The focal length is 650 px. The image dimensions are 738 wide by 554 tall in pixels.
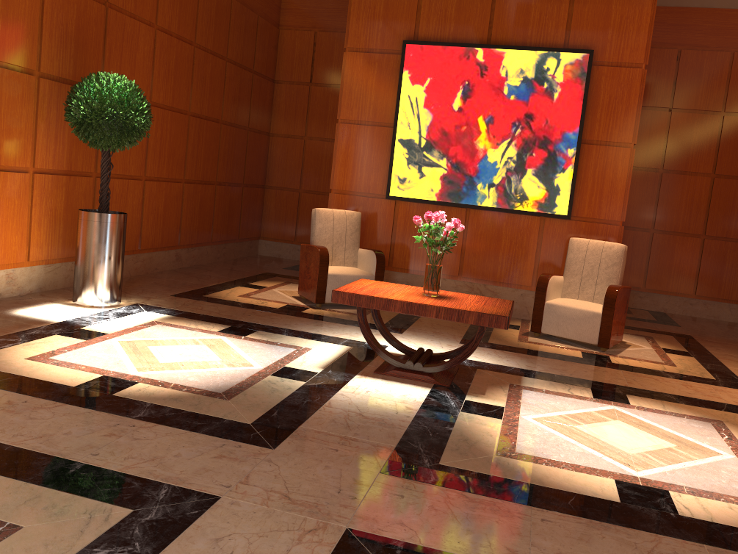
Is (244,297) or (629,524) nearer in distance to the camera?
(629,524)

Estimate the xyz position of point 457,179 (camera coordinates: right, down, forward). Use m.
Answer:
(0.96, -1.06, 7.02)

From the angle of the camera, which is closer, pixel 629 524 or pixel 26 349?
pixel 629 524

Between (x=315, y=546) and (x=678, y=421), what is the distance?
2.80 meters

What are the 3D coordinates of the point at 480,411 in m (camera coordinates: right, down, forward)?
(0.66, 0.79, 3.88)

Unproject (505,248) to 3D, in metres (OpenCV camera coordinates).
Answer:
(1.48, -0.31, 7.03)

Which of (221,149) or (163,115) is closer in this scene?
(163,115)

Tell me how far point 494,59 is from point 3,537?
6.15 m

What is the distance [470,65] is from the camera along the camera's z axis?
270 inches

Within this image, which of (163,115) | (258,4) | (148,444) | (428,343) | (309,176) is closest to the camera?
(148,444)

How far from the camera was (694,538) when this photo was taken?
2612 mm

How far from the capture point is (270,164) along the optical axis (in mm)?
9958

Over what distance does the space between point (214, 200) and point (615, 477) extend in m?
6.59

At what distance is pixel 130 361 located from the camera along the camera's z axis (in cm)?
410

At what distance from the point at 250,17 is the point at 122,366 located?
247 inches

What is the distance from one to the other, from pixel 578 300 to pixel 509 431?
2896mm

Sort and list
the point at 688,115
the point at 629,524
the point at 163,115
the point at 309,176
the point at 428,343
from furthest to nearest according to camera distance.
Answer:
the point at 309,176
the point at 688,115
the point at 163,115
the point at 428,343
the point at 629,524

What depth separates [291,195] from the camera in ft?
32.6

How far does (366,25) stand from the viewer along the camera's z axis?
7.16 m

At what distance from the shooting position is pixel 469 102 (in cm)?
690

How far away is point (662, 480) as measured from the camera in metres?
3.16

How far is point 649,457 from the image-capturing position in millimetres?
3434

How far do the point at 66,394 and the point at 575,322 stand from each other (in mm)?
4302
